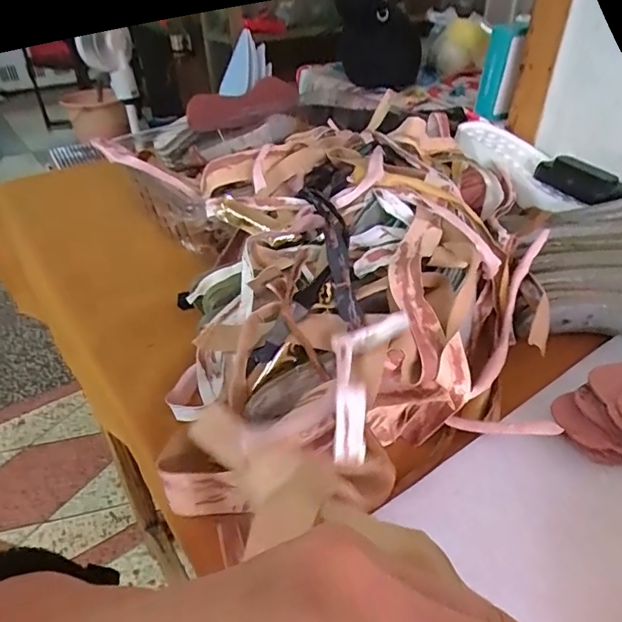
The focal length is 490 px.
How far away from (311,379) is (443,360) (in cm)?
9.7

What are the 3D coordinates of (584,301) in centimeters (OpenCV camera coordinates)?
(24.2, -0.9, 43.7)

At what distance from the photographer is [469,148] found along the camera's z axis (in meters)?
0.685

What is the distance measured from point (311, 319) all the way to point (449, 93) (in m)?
0.623

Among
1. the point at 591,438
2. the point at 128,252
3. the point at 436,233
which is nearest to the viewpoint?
the point at 591,438

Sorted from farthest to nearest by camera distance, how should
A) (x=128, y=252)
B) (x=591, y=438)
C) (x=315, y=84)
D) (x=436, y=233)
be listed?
(x=315, y=84) → (x=128, y=252) → (x=436, y=233) → (x=591, y=438)

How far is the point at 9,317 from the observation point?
190.9cm

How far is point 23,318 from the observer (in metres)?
1.885

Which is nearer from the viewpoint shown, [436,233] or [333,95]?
[436,233]

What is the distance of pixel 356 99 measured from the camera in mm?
864

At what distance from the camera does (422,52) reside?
92.8 cm

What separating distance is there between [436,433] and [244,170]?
1.075ft

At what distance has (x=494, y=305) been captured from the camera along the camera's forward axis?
1.497 feet

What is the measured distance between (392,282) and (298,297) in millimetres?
75

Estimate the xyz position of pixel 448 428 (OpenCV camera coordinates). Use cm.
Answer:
(10.7, 9.1, 38.5)

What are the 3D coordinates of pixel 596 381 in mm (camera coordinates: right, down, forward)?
(216, 53, 374)

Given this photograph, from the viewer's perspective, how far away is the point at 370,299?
395 mm

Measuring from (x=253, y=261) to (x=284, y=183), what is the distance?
100 millimetres

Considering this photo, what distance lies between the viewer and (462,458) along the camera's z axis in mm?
352

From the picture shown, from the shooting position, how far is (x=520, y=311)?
450 millimetres

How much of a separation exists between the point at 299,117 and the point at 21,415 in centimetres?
119.2

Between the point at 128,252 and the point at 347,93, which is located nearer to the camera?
the point at 128,252

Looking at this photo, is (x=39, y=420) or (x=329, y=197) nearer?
(x=329, y=197)
